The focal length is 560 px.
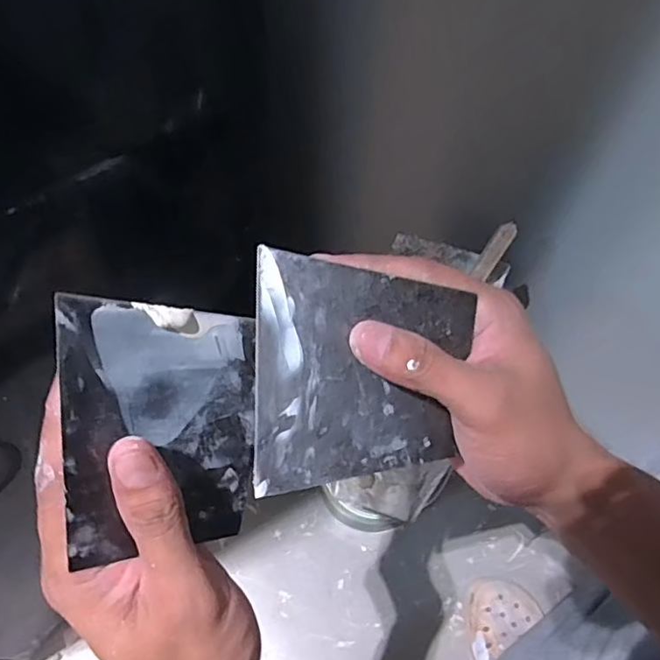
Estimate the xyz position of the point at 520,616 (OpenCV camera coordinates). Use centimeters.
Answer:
(25.6, 38.9, 71.8)

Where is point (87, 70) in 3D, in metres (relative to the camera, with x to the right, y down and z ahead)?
(-0.220, -0.228, 0.541)

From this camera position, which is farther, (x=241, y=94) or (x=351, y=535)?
(x=351, y=535)

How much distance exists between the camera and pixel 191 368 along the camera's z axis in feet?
0.73

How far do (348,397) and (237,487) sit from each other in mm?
65

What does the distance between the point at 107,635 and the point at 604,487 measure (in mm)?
224

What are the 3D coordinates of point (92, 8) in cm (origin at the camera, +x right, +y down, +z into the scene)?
(-20.3, -26.8, 52.0)

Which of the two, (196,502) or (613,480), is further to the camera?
(613,480)

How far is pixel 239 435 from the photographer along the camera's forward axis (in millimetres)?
244

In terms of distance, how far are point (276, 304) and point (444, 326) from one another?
0.08 m

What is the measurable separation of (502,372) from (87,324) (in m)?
0.17

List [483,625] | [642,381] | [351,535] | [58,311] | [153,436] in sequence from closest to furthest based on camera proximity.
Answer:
[58,311] < [153,436] < [642,381] < [483,625] < [351,535]

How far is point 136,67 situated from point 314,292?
1.355ft

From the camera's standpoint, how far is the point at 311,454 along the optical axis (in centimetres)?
25.8

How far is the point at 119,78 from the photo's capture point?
1.814 feet

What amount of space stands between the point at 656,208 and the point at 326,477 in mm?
441

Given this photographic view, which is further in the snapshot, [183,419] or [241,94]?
[241,94]

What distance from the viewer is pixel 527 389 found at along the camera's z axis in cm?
24.3

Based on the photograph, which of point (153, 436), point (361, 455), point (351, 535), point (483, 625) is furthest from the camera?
point (351, 535)

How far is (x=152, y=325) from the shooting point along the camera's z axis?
0.21 metres

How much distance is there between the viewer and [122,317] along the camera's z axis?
19.9 cm

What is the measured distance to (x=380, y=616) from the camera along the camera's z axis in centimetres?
75.7

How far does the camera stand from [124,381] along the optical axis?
203mm
